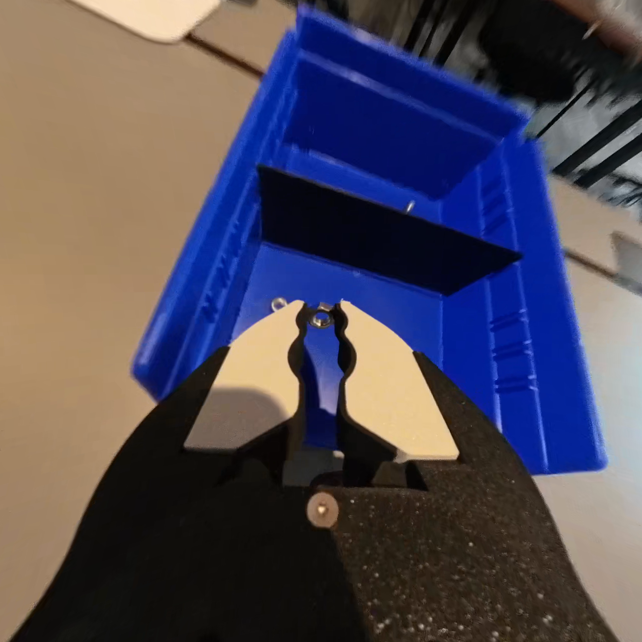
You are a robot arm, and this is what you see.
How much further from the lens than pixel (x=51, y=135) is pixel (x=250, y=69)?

0.093 m farther.

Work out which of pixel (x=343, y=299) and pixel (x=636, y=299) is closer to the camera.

That would be pixel (x=343, y=299).

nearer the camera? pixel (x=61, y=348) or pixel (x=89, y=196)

That would be pixel (x=61, y=348).

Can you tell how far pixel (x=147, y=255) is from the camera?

I'd estimate 0.210 m.

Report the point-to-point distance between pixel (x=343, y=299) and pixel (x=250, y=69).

Somewhere around 0.302 m.

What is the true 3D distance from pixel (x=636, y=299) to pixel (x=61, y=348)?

Approximately 0.679 m.

